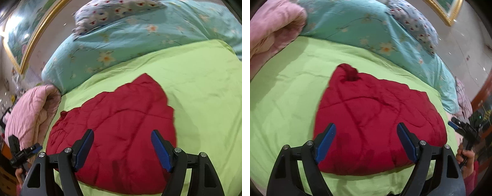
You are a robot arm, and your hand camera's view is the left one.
1. Which has the lower depth value, the spot at 162,84 or the spot at 128,24?
the spot at 162,84
2. From where this photo was taken, how far away is the spot at 169,165? (in mm)
about 56 millimeters
3. Check which of the spot at 78,50 and the spot at 98,118 is farther from the camera.
the spot at 78,50
4. the depth at the spot at 113,183? (in mm)
about 129 millimeters
5. In this picture, how far from the camera is the spot at 90,45? (in mm)
about 508 millimeters
6. How far would I have to move to get from the spot at 169,165 to the spot at 98,118 in a straight line? (in mm)
about 218 millimeters
